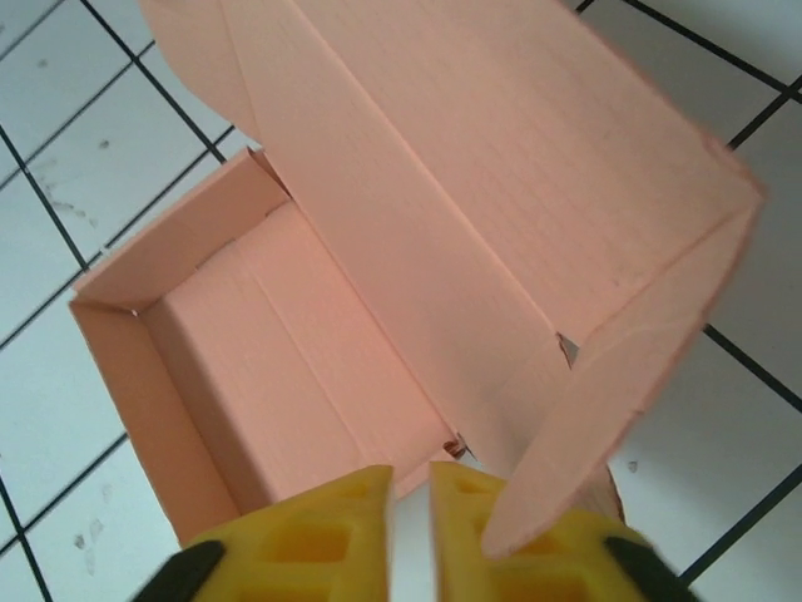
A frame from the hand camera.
* **the dark grid at pixel (753,364) camera depth:** 185 millimetres.
* **L/R of the dark grid at pixel (753,364) w.r.t. gripper:** Right.
